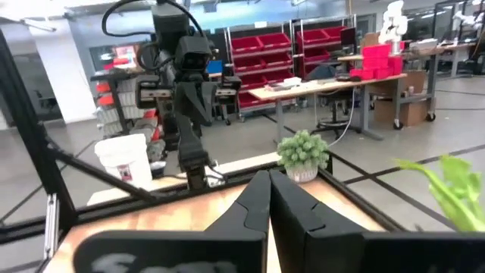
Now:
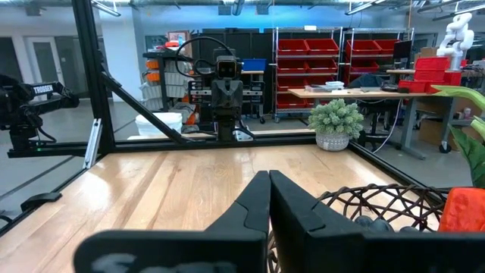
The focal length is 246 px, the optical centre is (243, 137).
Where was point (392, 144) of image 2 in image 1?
[353, 128]
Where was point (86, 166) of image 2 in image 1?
[47, 255]
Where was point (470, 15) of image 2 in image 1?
[402, 2]
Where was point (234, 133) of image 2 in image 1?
[205, 179]
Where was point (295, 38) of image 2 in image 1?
[248, 35]
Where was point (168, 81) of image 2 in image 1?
[124, 102]
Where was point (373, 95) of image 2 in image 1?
[330, 88]
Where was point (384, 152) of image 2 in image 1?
[347, 138]
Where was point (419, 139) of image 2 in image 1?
[375, 120]
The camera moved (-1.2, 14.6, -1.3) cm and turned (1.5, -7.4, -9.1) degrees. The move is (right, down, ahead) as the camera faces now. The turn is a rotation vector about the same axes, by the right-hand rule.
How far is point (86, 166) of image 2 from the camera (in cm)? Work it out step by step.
In image 1: (47, 255)
Lens distortion: small
Without the rotation = (47, 255) rotated by (-1.5, 7.4, 9.1) degrees = (78, 224)
Shift in y = 224 - 166 = 58 px
Pixels from centre = 224 - 137 = 87 px
Depth = (focal length × move down - pixels from centre × move ahead) / shift = (246 × 14.6 - 87 × (-1.3)) / 58 = (3591.6 - (-113.1)) / 58 = 3704.7 / 58 = 63.9 cm
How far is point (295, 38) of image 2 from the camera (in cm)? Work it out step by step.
In image 1: (248, 35)
Lens distortion: small
Without the rotation = (248, 35) rotated by (-1.5, 7.4, 9.1) degrees = (295, 46)
Shift in y = 46 - 38 = 8 px, too small to triangulate
Depth ≈ 434.2 cm
